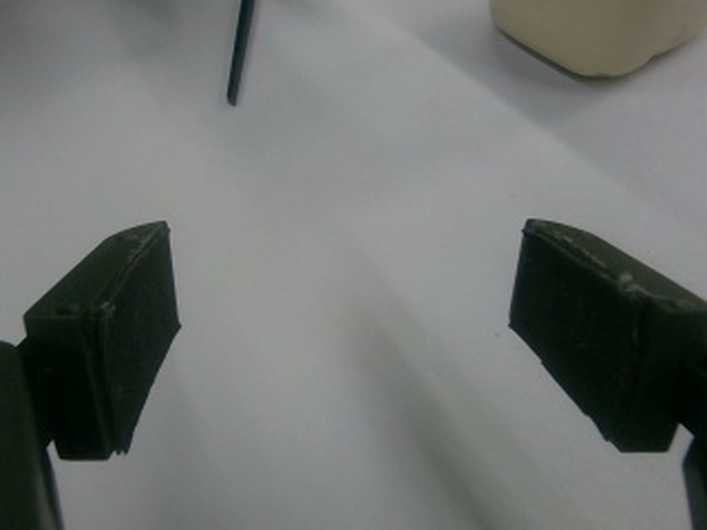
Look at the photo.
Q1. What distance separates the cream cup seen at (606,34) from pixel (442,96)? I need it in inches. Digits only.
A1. 2.6

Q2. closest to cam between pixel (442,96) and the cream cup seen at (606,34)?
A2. cream cup seen at (606,34)

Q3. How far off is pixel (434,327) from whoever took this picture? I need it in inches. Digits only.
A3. 6.6

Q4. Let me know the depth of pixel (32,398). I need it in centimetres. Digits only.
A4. 5.9

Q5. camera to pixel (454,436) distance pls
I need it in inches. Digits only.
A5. 5.8

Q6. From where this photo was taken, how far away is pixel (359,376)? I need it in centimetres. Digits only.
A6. 16.1

